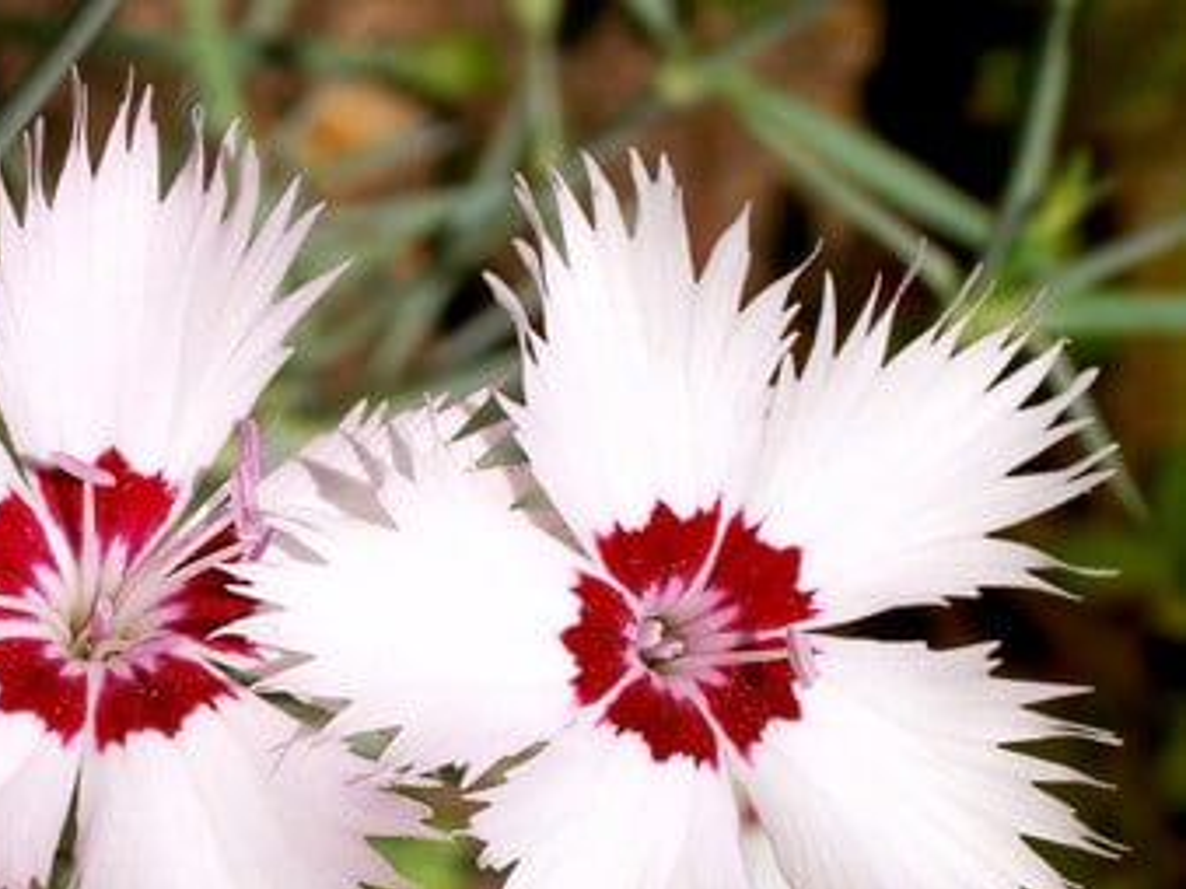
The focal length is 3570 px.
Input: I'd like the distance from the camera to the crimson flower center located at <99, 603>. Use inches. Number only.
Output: 6.2
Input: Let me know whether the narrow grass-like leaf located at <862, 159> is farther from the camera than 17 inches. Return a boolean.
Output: False
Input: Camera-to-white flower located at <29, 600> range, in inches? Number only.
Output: 6.1
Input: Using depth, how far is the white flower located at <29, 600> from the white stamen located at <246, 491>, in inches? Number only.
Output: 0.5
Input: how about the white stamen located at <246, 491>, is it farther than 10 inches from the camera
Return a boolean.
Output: False
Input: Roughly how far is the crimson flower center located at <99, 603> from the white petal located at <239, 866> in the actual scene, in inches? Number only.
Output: 0.6
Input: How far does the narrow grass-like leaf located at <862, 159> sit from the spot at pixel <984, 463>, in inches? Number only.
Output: 2.2
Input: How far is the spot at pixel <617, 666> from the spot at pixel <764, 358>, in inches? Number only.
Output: 0.6
